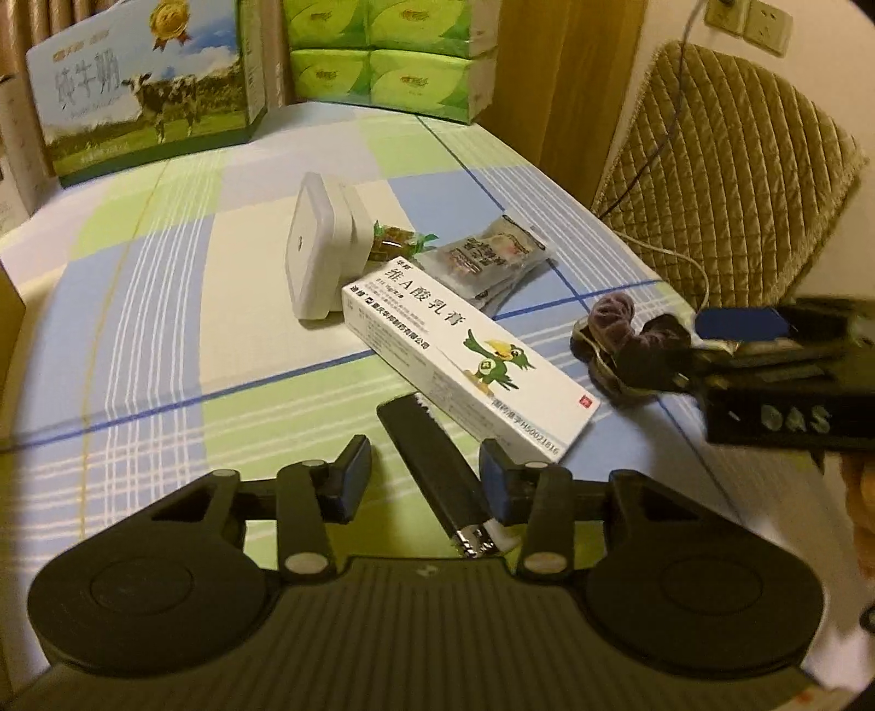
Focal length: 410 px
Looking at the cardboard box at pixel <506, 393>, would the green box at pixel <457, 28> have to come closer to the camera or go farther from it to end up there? Closer
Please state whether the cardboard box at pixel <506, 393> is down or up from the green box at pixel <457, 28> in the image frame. Down
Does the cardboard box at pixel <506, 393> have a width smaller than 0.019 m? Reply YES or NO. NO
